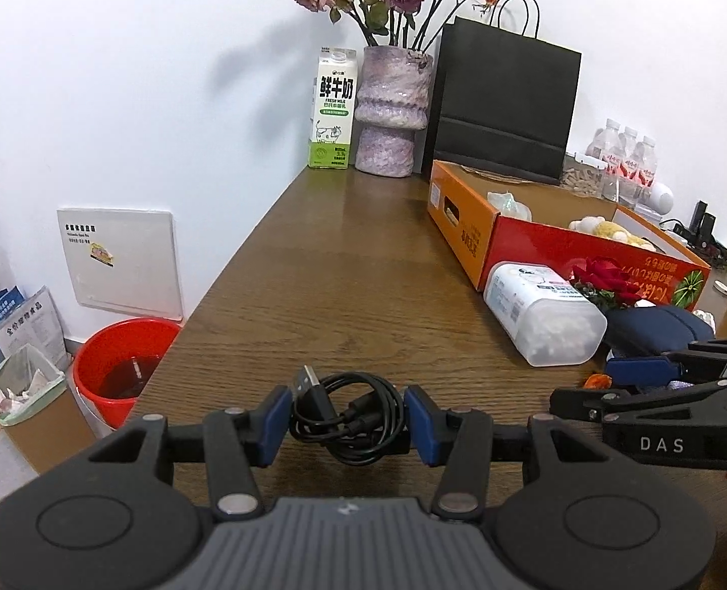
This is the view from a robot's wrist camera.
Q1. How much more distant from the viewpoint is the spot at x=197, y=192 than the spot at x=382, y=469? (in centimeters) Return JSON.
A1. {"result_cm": 64}

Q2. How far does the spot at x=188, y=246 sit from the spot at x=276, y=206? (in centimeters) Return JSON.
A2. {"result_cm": 53}

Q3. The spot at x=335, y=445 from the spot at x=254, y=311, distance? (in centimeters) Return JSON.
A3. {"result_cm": 14}

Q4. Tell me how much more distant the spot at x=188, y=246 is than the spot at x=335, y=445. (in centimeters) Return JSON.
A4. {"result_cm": 73}

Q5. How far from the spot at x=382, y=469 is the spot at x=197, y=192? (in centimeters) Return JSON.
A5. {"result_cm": 81}

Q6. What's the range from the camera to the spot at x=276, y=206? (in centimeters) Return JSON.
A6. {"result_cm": 45}

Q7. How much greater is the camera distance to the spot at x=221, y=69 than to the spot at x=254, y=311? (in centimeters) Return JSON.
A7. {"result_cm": 40}

